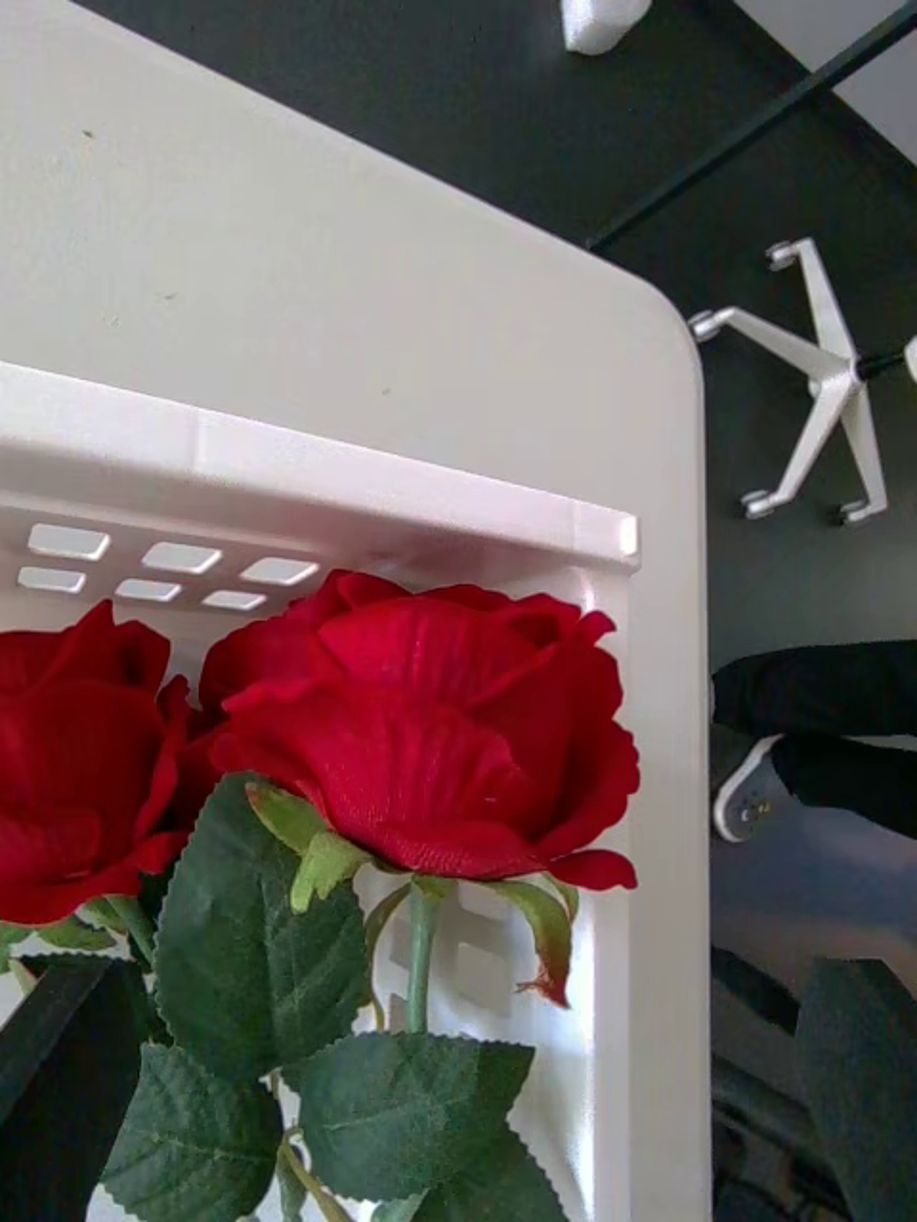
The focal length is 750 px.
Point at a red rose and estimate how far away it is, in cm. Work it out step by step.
Pixel: (86, 757)
Edge pixels: (94, 610), (94, 898)
Size in the image = 898 - 610 = 288 px
Real size ≈ 6.7 cm
Distance from the camera = focal length × real size / size in the image = 750 × 6.7 / 288 = 17.4 cm
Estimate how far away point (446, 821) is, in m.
0.14
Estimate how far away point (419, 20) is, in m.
1.33
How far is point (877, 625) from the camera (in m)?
1.89
